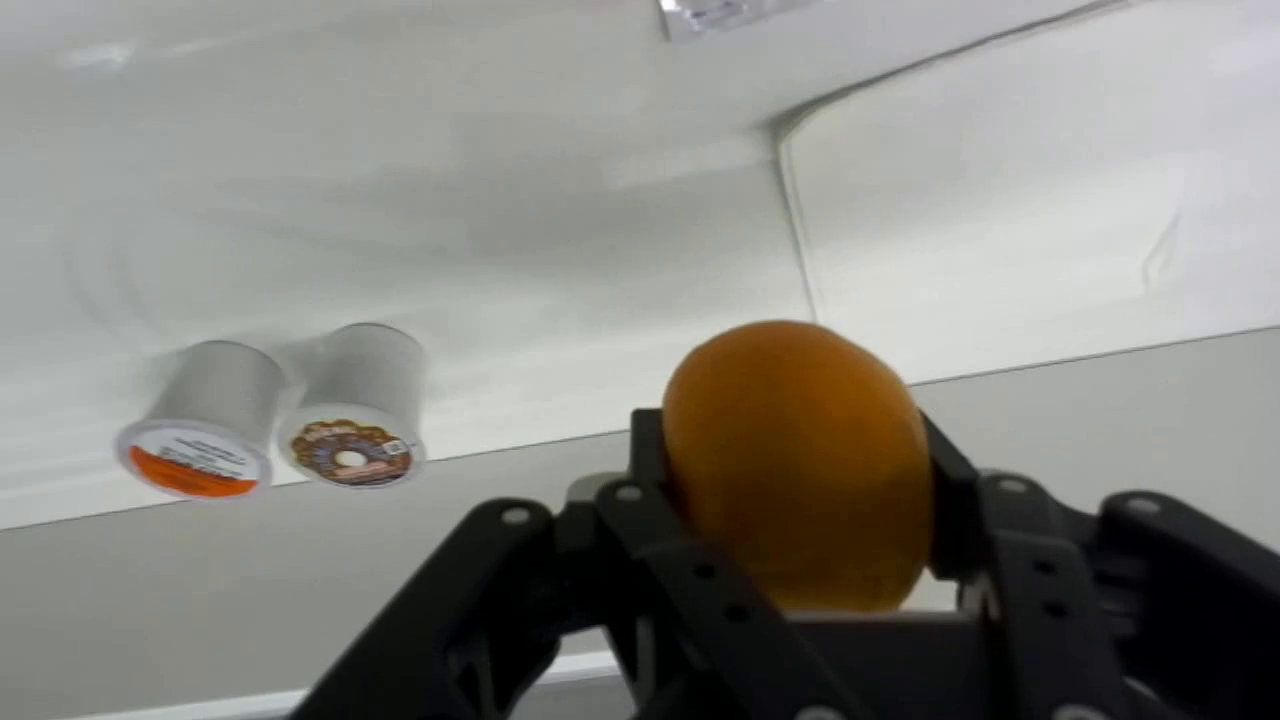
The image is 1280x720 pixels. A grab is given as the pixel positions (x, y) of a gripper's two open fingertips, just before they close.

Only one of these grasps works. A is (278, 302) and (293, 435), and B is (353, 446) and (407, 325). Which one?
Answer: B

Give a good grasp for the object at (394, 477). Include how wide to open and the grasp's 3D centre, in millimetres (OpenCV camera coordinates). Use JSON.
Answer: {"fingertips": [[271, 352], [466, 390]], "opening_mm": 68, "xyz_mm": [-99, 3, 268]}

